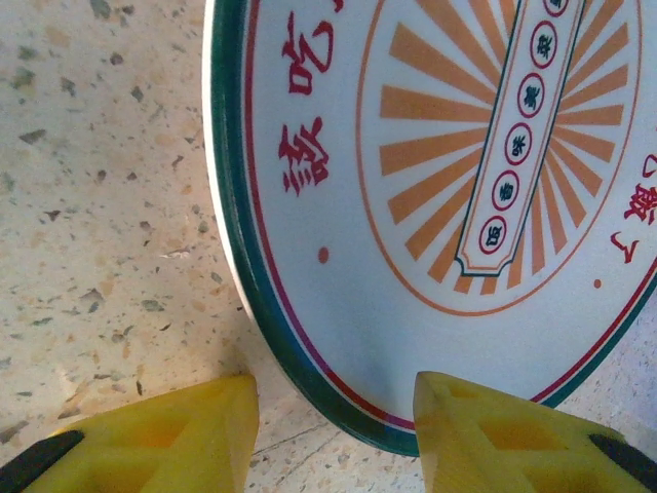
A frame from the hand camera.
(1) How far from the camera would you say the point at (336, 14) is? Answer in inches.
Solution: 2.8 in
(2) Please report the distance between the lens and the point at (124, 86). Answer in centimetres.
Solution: 6.5 cm
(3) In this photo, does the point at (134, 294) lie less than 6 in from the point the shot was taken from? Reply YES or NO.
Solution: YES
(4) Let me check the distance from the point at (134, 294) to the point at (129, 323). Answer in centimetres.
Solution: 0.6 cm
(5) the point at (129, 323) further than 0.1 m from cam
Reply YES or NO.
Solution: NO
